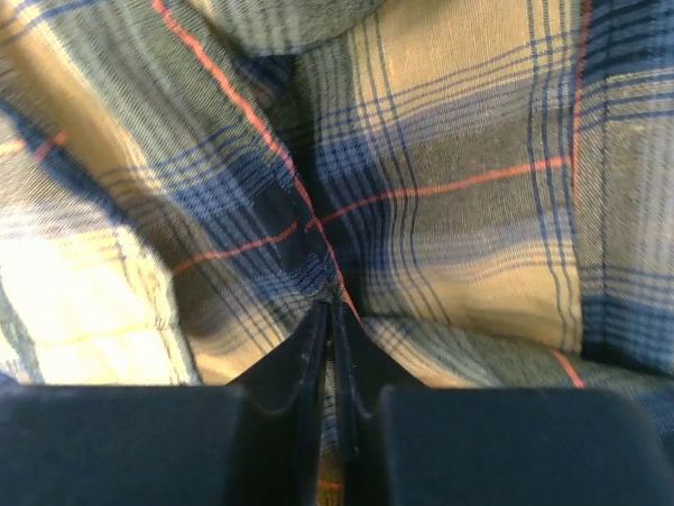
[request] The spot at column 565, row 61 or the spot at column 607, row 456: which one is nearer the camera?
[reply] Looks like the spot at column 607, row 456.
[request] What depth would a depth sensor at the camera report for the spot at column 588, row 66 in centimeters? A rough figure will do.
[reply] It's roughly 11cm from the lens.
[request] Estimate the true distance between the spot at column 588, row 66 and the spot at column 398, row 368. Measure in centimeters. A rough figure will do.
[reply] Roughly 8cm in a straight line.
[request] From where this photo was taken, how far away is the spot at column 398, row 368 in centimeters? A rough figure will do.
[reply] It's 9cm away.
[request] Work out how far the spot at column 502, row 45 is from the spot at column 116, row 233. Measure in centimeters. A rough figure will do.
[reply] Looks like 11cm.
